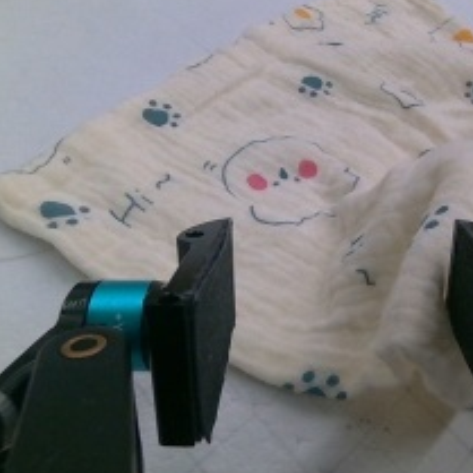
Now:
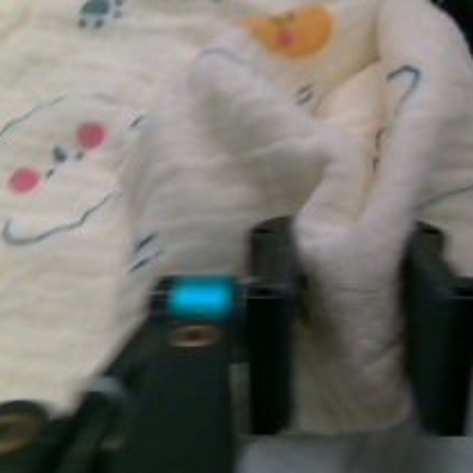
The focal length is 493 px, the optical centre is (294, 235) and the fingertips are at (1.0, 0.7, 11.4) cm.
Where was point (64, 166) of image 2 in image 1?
[286, 182]
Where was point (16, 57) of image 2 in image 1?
[255, 97]
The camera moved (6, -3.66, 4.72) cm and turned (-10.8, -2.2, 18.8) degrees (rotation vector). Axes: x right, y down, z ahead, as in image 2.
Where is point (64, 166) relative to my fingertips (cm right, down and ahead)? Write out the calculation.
Match in image 1: (286, 182)
Lens distortion: small
Without the rotation = (286, 182) rotated by (10.8, 2.2, -18.8) degrees = (272, 89)
Shift in x = 272 - 64 = 208 px
Pixels from centre = 272 - 294 = -22 px
Depth = (focal length × move right - pixels from centre × move ahead) / shift = (493 × 6 - (-22) × 4.72) / 208 = (2958 - (-103.84)) / 208 = 3061.84 / 208 = 14.7 cm
Right of the camera = (x - centre x) × depth / focal length = (64 - 294) × 14.7 / 493 = -6.9 cm
Down from the camera = (y - centre y) × depth / focal length = (166 - 235) × 14.7 / 493 = -2.1 cm
From the fingertips = (right, down, depth) - fingertips = (-6.9, -2.1, 14.7) - (1.0, 0.7, 11.4) = (-7.9, -2.8, 3.3) cm
If I closed now, would that point be between the fingertips? no
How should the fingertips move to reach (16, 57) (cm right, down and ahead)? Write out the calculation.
Match in image 1: (255, 97)
Lens distortion: small
Without the rotation = (255, 97) rotated by (10.8, 2.2, -18.8) degrees = (211, 11)
Shift in x = 211 - 16 = 195 px
Pixels from centre = 211 - 294 = -83 px
Depth = (focal length × move right - pixels from centre × move ahead) / shift = (493 × 6 - (-83) × 4.72) / 195 = (2958 - (-391.76)) / 195 = 3349.76 / 195 = 17.2 cm
Right of the camera = (x - centre x) × depth / focal length = (16 - 294) × 17.2 / 493 = -9.7 cm
Down from the camera = (y - centre y) × depth / focal length = (57 - 235) × 17.2 / 493 = -6.2 cm
From the fingertips = (right, down, depth) - fingertips = (-9.7, -6.2, 17.2) - (1.0, 0.7, 11.4) = (-10.7, -6.9, 5.8) cm
If I closed now, would that point be between the fingertips? no
